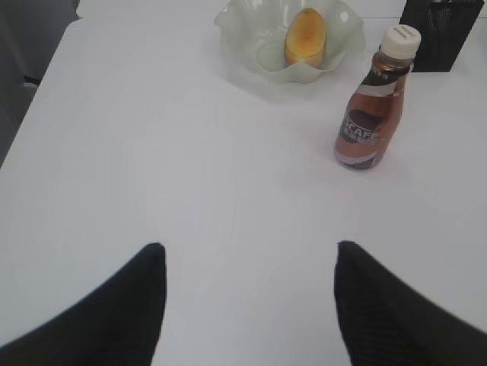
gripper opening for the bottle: 4.6 centimetres
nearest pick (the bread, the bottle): the bottle
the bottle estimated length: 15.8 centimetres
